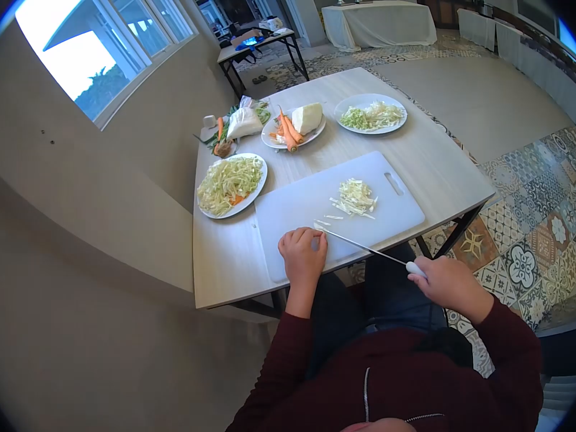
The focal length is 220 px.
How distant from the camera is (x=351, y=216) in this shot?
18.05 inches

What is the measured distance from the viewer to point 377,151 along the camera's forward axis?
53.0cm

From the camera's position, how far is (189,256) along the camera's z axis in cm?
53.9

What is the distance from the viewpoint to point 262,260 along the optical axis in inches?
18.82

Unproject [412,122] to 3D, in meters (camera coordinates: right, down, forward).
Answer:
(0.371, -0.281, 0.543)

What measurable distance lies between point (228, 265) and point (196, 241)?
0.143 metres

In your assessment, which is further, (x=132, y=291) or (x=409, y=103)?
(x=409, y=103)

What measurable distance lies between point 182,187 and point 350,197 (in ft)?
1.776

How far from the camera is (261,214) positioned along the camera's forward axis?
54.2cm

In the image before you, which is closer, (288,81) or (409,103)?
(409,103)

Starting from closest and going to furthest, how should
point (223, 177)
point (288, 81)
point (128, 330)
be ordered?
1. point (128, 330)
2. point (223, 177)
3. point (288, 81)

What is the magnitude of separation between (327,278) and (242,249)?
0.277m

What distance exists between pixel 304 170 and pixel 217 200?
0.795ft

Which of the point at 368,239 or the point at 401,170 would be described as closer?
the point at 368,239

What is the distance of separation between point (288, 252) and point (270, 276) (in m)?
0.075

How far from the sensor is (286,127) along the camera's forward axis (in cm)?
65.5

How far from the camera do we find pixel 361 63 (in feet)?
7.282

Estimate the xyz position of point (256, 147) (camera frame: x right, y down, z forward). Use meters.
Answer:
(-0.104, -0.226, 0.698)

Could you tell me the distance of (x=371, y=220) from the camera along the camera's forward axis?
0.441 meters

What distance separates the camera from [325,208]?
1.598 ft

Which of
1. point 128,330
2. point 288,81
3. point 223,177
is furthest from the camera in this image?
point 288,81

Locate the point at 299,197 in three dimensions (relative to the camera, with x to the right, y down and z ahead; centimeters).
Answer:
(2.8, -4.5, 53.0)

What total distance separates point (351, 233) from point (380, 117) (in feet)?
1.207
